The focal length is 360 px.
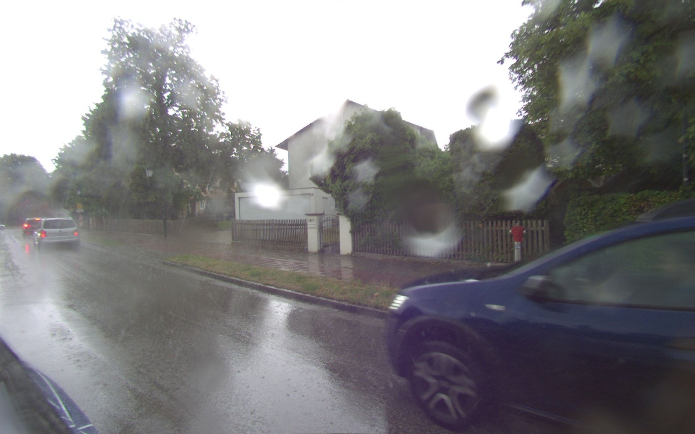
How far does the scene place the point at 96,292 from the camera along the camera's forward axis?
7.54m

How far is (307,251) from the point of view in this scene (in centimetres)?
1284

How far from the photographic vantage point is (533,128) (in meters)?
7.98

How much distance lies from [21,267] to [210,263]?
691cm

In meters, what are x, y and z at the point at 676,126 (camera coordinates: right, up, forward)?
(8.05, 2.09, 8.71)

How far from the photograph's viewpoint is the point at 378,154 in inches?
429

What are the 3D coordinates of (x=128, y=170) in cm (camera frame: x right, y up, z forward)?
(-1484, 303, 2509)

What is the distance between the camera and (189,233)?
916 inches

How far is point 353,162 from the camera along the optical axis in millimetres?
11093

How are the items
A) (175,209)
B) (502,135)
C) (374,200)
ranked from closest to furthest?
(502,135) < (374,200) < (175,209)

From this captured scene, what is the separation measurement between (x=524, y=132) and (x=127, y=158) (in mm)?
25333

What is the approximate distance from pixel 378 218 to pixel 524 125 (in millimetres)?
4448

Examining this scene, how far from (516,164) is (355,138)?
491cm

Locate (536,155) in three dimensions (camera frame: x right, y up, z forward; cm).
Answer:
(428, 130, 794)

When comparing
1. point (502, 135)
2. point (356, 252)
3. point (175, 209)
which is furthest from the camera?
point (175, 209)

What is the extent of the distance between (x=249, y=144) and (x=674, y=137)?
26.4m

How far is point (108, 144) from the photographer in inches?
1129

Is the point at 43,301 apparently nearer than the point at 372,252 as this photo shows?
Yes

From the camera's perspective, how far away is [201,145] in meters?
27.3

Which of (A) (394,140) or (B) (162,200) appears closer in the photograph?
(A) (394,140)

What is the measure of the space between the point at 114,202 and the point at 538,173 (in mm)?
30729

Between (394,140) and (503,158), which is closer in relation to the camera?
(503,158)

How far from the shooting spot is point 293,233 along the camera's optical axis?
43.9 feet
